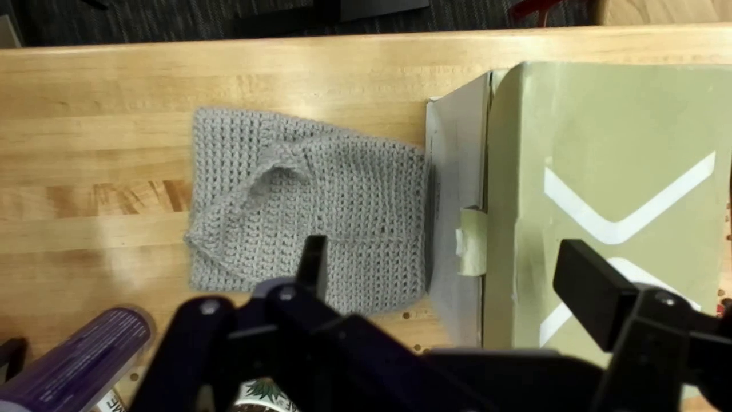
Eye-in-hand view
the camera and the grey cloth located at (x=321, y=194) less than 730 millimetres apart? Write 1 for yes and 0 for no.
1
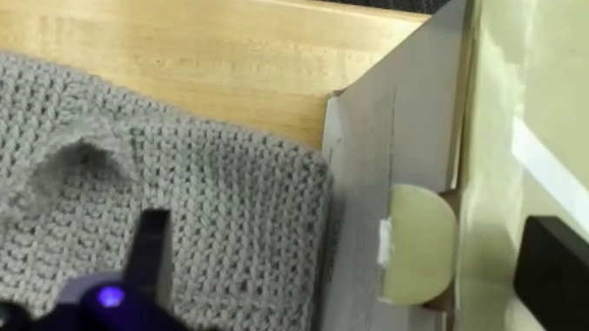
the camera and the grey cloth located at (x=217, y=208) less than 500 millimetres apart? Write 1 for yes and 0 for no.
1
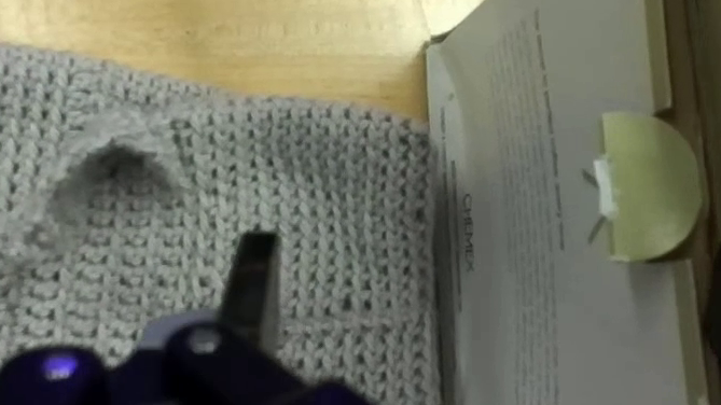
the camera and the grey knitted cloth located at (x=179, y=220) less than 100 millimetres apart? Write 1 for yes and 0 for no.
0
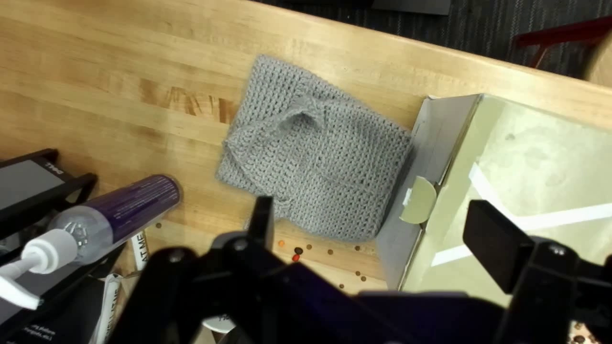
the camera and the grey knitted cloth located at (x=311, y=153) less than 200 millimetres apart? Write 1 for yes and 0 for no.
0
